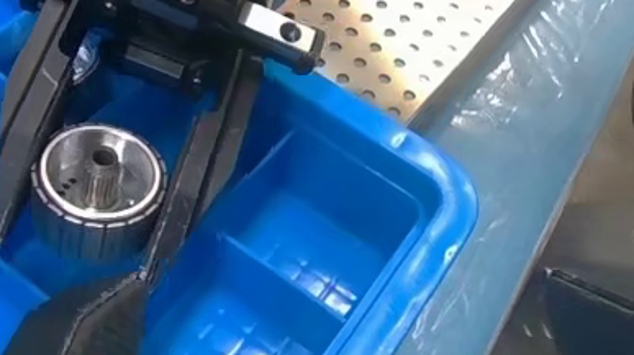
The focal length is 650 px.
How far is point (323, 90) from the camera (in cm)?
22.3
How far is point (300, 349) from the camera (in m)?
0.223
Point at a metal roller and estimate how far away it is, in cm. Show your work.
Location: (100, 179)
Endpoints: (99, 125), (99, 260)
Size in the image = 260 − 125 = 135 px
True size ≈ 3.8 cm
Distance = focal length × true size ÷ size in the image = 650 × 3.8 ÷ 135 = 18.3 cm
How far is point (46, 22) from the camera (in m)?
0.185
